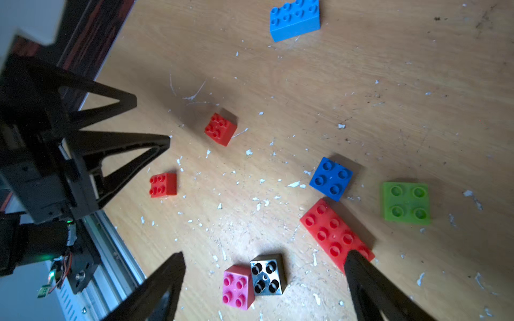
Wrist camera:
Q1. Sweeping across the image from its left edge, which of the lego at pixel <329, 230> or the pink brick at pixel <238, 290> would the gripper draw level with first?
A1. The pink brick.

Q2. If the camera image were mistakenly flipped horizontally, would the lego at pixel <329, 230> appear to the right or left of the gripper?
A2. Left.

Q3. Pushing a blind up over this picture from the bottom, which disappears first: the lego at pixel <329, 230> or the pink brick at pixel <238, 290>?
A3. The pink brick.

